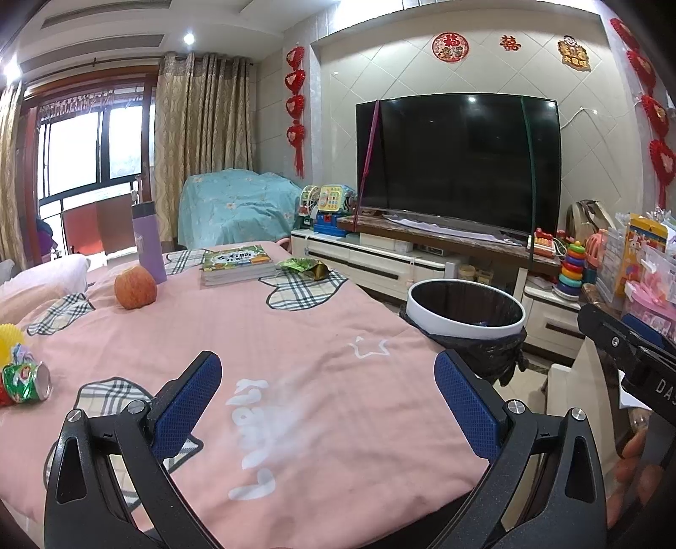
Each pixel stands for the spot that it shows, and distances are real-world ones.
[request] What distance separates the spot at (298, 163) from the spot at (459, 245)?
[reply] Approx. 1.51 m
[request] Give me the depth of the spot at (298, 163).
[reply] Approx. 2.05 m
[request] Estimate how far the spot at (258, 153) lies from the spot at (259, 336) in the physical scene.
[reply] Approx. 2.74 m
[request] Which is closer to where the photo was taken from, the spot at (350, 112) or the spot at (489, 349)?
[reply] The spot at (489, 349)
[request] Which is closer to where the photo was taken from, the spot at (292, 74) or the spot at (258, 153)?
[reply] The spot at (292, 74)
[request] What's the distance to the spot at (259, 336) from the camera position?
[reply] Approx. 0.35 m
